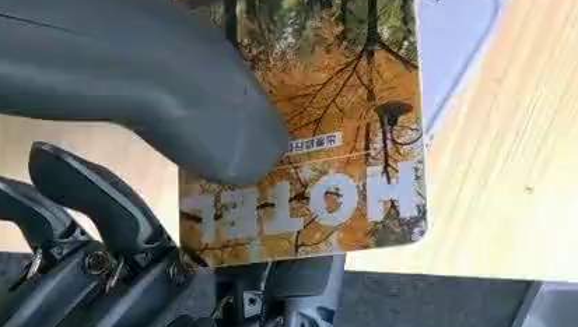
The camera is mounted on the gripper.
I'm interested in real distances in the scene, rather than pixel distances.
Q1. How far off is the point at (x=167, y=179) from the point at (x=28, y=132)?
A1. about 51 millimeters

Q2. Tell me the distance from the camera to the point at (x=493, y=146).
A2. about 256 millimeters

Q3. What's the depth to the point at (x=167, y=179)?
A3. about 231 millimeters

